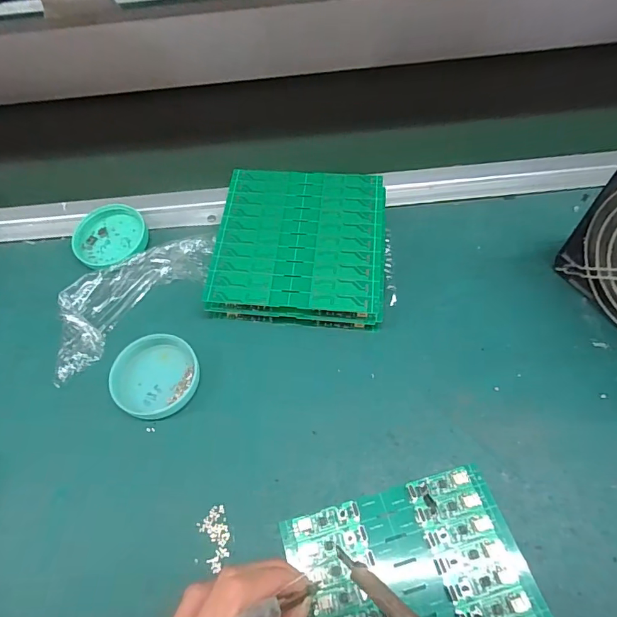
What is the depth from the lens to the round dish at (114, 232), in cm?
40.2
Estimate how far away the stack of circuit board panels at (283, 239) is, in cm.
37.6
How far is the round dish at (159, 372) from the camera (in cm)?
33.2
